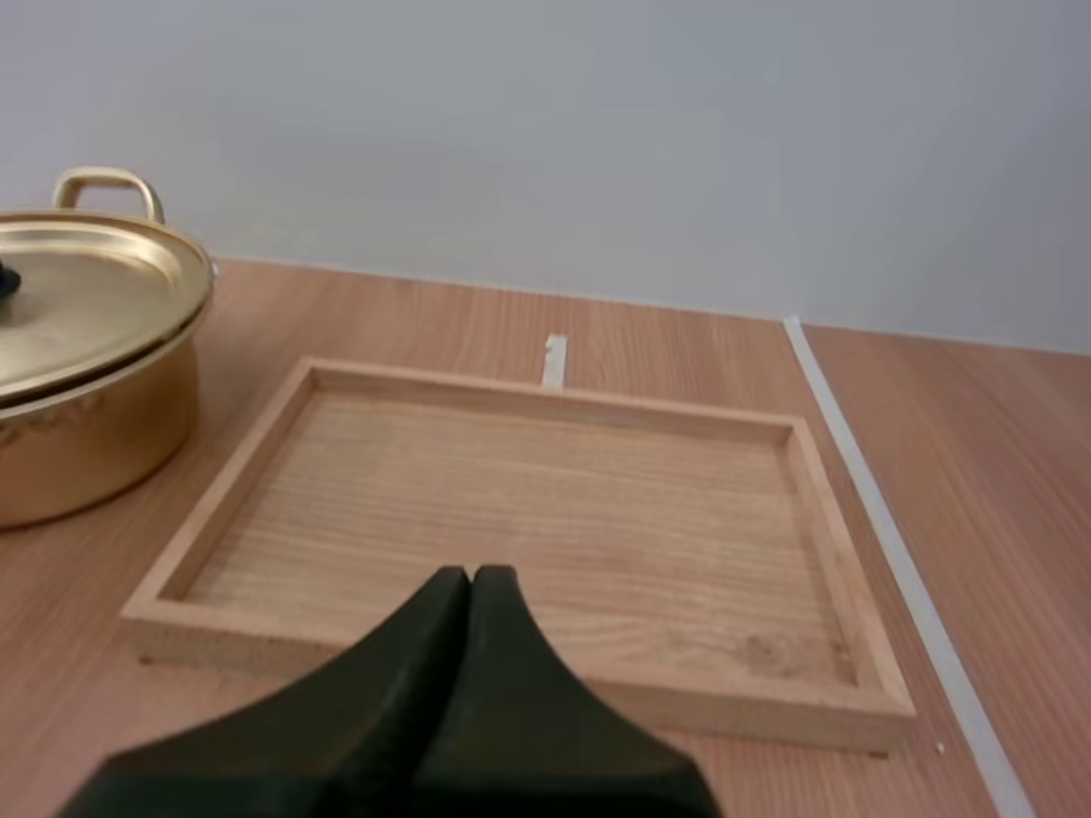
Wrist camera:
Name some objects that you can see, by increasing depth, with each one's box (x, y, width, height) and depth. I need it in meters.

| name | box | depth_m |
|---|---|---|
| gold metal pot | [0, 169, 213, 358] | 0.237 |
| wooden tray | [123, 360, 791, 392] | 0.271 |

